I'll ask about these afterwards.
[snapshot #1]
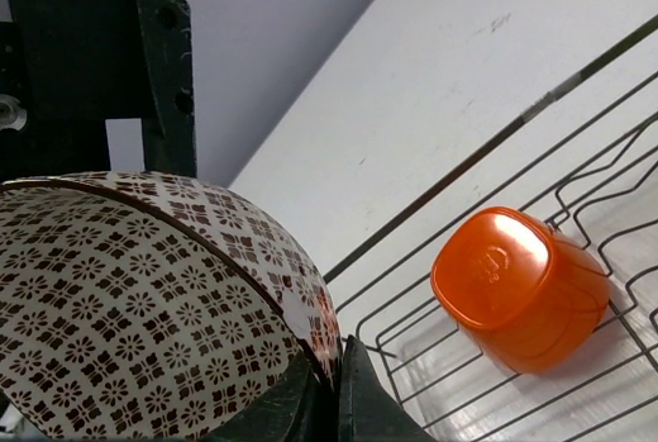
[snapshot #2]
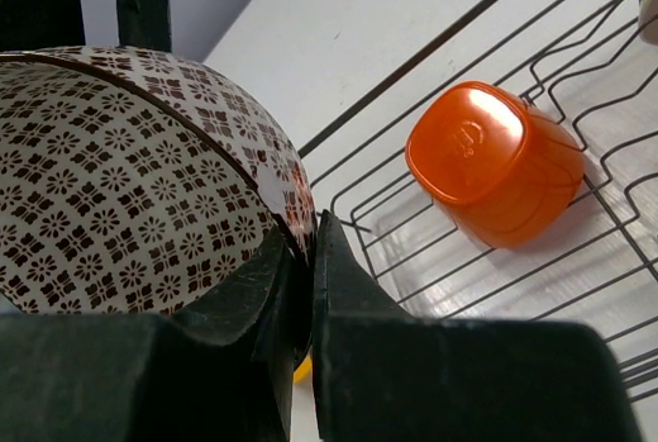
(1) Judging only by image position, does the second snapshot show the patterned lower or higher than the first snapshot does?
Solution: higher
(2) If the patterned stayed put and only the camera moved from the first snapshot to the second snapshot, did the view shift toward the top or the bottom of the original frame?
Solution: the bottom
